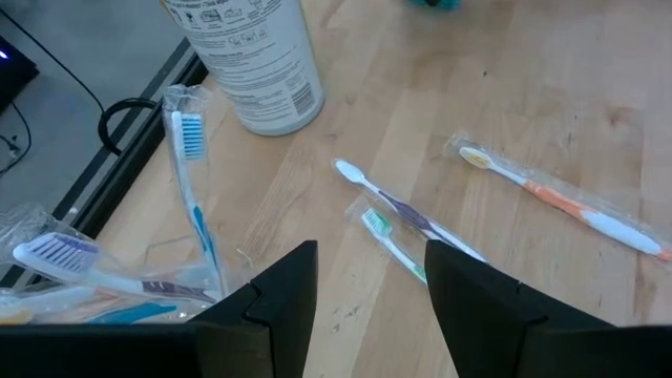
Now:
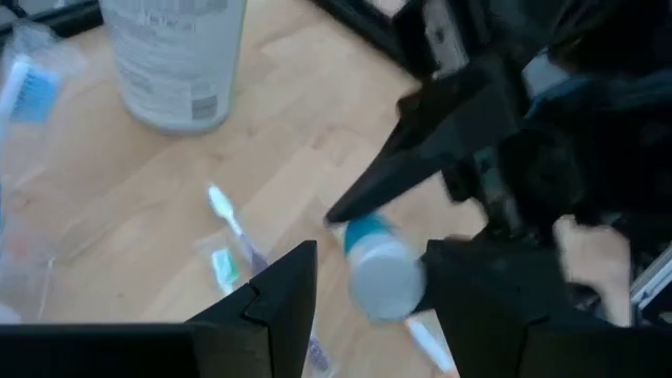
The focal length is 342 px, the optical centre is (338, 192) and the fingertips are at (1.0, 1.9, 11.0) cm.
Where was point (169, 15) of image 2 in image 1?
[245, 31]
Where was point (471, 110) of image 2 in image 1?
out of view
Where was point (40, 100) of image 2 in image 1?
[196, 135]
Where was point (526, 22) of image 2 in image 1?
out of view
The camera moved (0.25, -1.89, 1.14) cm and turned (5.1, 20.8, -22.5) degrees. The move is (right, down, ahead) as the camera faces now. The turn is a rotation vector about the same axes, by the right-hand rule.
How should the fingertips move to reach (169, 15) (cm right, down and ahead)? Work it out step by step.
Same point in image 1: (245, 31)
Lens distortion: small
Corrected for the turn = (245, 31) rotated by (-5.1, -20.8, 22.5) degrees = (178, -4)
Parallax in y = -4 - 15 = -19 px
Pixels from centre = -4 - 192 = -196 px
Depth = (focal length × move down - pixels from centre × move ahead) / parallax = (342 × (-1.89) - (-196) × 1.14) / (-19) = (-646.38 - (-223.44)) / (-19) = -422.94 / (-19) = 22.3 cm
Right of the camera ≈ -11.2 cm
Down from the camera ≈ -11.7 cm
From the fingertips = (right, down, depth) - fingertips = (-11.2, -11.7, 22.3) - (1.0, 1.9, 11.0) = (-12.2, -13.6, 11.3) cm
Is that point where the fingertips would close? no
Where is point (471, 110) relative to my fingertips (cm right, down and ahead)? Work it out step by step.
Same point in image 1: out of view, so can't triangulate
Depth ≈ 12.1 cm
Right of the camera = (x - centre x) × depth / focal length = (471 - 338) × 12.1 / 342 = 4.7 cm
Down from the camera = (y - centre y) × depth / focal length = (110 - 192) × 12.1 / 342 = -2.9 cm
From the fingertips = (right, down, depth) - fingertips = (4.7, -2.9, 12.1) - (1.0, 1.9, 11.0) = (3.7, -4.8, 1.1) cm
Is that point where the fingertips would close? no
